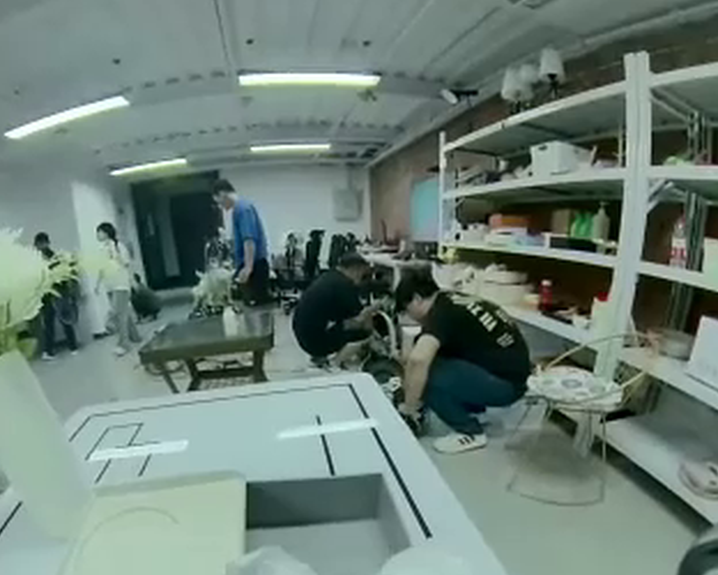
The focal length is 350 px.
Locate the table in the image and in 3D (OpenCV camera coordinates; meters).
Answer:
(270, 428), at (-0.129, 0.199, 0.459)

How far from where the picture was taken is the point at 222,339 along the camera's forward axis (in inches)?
55.65

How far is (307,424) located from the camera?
0.472 metres

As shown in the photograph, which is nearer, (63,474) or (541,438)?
(63,474)

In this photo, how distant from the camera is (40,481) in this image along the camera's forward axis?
0.209 metres

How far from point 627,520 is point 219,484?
5.350ft

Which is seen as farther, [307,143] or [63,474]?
[307,143]

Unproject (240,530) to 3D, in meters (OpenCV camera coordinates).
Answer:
(-0.084, 0.163, 0.191)

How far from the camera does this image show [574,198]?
7.179 feet

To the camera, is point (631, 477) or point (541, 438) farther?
point (541, 438)

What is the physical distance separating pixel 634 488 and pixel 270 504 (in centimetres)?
178.8

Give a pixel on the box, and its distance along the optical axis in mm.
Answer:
[325, 507], 262 mm

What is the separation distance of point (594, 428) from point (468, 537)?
1.642m

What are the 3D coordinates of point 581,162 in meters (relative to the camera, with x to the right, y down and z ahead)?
(1.243, -0.782, 1.889)

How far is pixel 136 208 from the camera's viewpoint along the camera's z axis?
4.935 metres

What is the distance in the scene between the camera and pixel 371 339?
2530mm

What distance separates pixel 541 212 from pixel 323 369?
2021 millimetres

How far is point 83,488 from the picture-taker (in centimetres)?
24.4

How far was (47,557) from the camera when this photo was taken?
192mm
